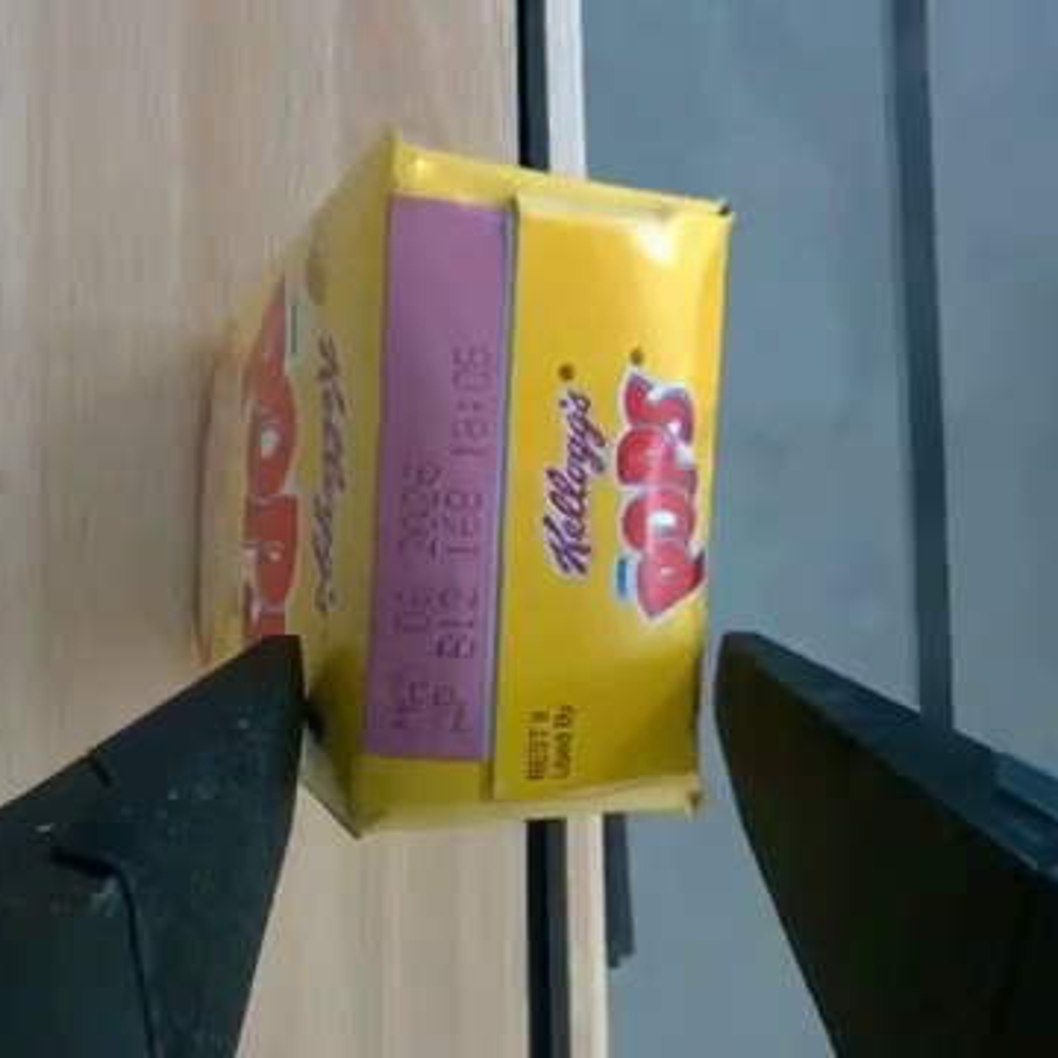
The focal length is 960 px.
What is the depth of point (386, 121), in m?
0.22
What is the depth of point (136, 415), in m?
0.20
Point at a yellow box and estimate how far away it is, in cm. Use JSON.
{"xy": [465, 398], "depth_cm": 9.6}
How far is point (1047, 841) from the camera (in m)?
0.06
